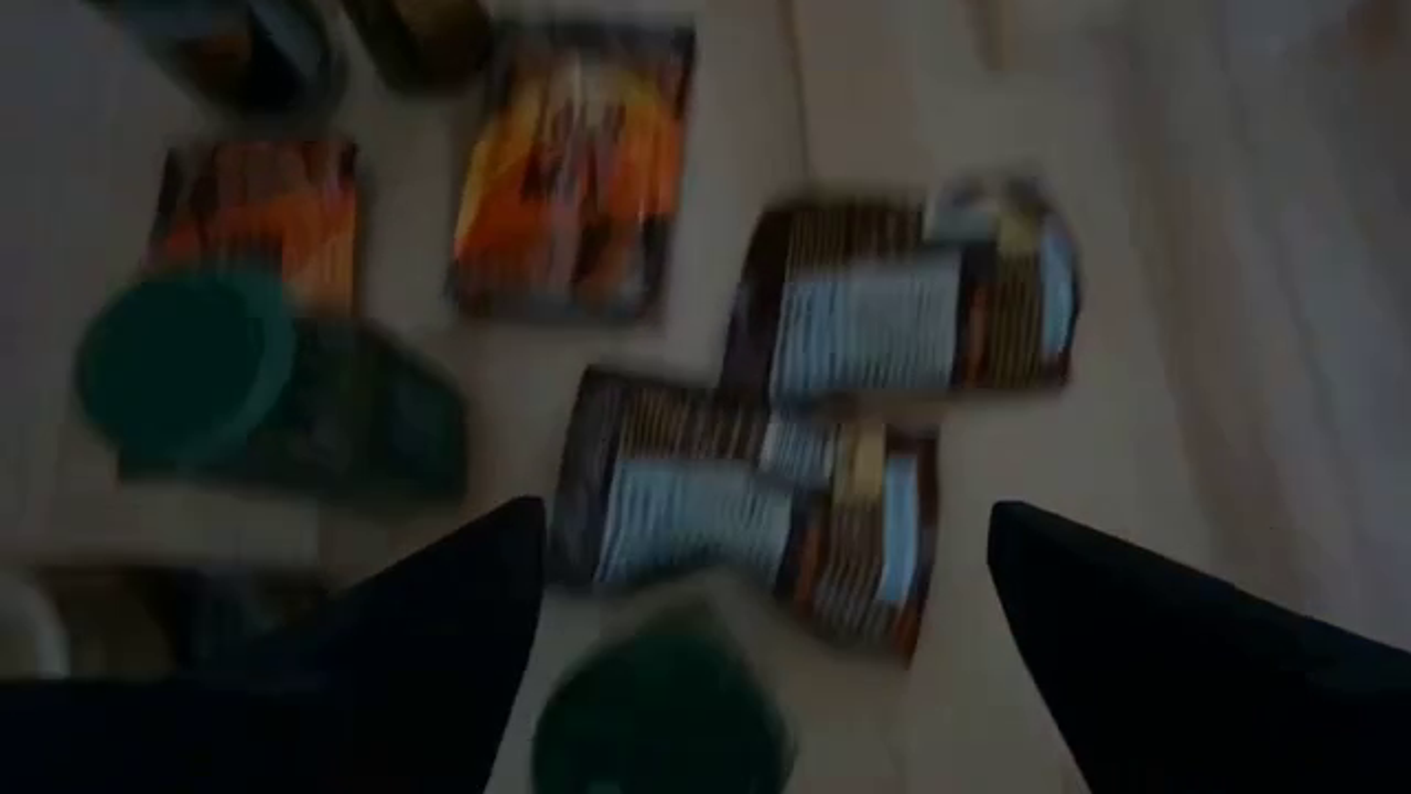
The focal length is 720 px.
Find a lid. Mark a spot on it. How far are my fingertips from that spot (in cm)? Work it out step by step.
Where the fingertips would meet: at (779, 522), depth ≈ 10.9 cm
Lid: at (188, 342), depth ≈ 14.4 cm
Forward = object depth − fingertip depth = 14.4 − 10.9 = 3.5 cm
Right of the fingertips ≈ -11.6 cm
Down from the fingertips ≈ -3.0 cm
Total distance = √(forward² + right² + down²) = √(3.5² + (-11.6)² + (-3.0)²) = 12.5 cm
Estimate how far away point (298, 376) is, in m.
0.15
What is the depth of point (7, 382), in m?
0.26
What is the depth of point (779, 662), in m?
0.23
